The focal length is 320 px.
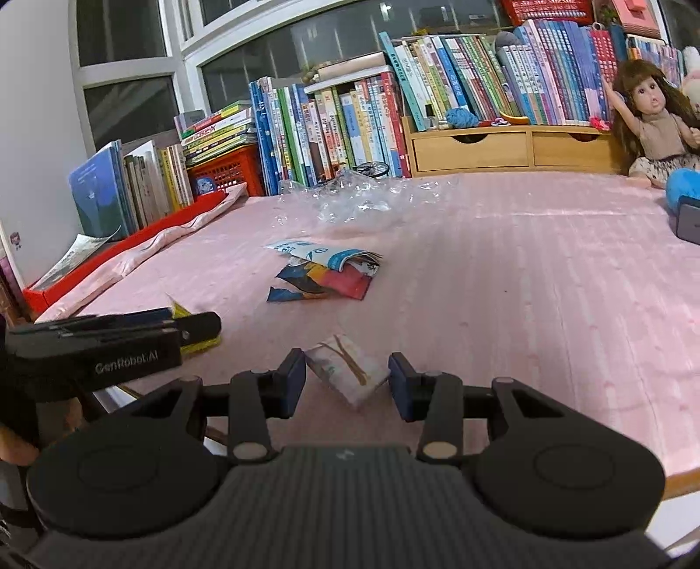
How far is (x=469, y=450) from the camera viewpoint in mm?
111

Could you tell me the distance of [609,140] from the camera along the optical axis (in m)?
0.441

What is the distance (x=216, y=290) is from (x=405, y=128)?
1.660ft

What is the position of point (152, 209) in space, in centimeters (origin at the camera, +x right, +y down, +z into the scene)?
(-47.6, -17.2, 69.1)

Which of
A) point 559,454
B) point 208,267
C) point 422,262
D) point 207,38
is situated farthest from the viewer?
point 207,38

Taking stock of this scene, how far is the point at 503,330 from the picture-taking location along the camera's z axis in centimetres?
18.0

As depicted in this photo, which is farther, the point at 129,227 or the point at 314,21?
the point at 314,21

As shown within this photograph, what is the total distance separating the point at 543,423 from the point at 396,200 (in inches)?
12.26

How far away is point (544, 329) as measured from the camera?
0.556 ft

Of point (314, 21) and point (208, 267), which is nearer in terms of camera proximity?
point (208, 267)

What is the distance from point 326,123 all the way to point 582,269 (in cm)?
64.1

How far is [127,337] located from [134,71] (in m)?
1.077

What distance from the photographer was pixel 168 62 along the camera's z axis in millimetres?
831

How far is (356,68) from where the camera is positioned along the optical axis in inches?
24.13

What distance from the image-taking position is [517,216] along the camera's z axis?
0.329 metres

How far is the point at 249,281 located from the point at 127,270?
312 millimetres

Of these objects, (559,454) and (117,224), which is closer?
(559,454)

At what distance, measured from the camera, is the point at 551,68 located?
1.476 feet

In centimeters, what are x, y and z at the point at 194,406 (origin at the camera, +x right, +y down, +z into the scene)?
(-3.8, 3.2, 7.1)

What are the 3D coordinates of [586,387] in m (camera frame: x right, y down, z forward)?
(0.121, 0.054, 0.124)

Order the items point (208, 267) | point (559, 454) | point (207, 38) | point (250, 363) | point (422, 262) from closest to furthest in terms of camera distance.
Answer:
point (559, 454)
point (250, 363)
point (422, 262)
point (208, 267)
point (207, 38)

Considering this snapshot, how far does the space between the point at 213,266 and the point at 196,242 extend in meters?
0.170

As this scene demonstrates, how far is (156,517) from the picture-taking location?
0.114ft
